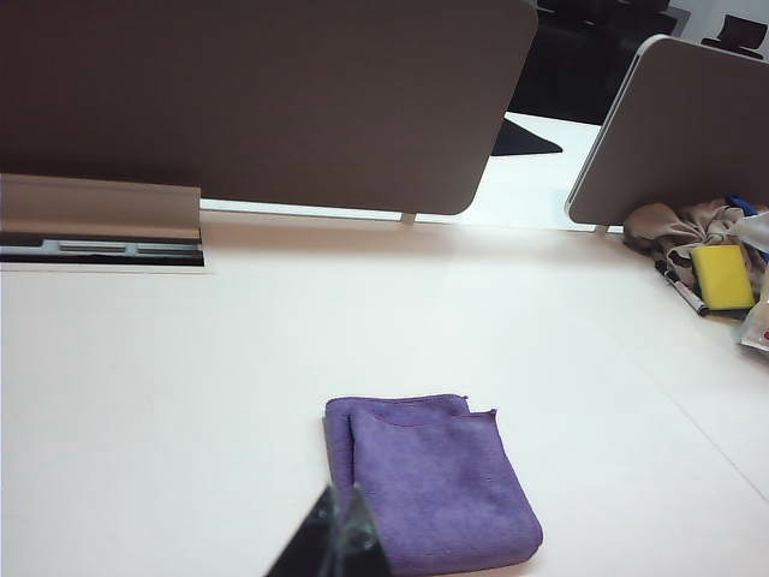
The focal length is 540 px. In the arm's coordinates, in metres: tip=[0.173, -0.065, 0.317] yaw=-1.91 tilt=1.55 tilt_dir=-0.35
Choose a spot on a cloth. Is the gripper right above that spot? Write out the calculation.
Cloth: at (435, 480)
Going straight down, the gripper lands: below the picture
Offset right in the picture: about 0.095 m
Offset up in the picture: about 0.252 m
Picture right, in the arm's axes = (cos(yaw), sin(yaw)) = (cos(-1.91), sin(-1.91)) = (-0.333, -0.943)
Picture up, in the arm's axes = (-sin(yaw), cos(yaw)) = (0.943, -0.333)
Move = offset right * picture right + offset up * picture up = 0.095 * (-0.333, -0.943) + 0.252 * (0.943, -0.333) = (0.206, -0.174) m
Goal = tip + move = (0.173, -0.065) + (0.206, -0.174) = (0.379, -0.239) m
Distance to move = sqrt(0.206^2 + (-0.174)^2) = 0.270 m
Lined up (within 0.02 m)? 0.270 >= 0.02, so no
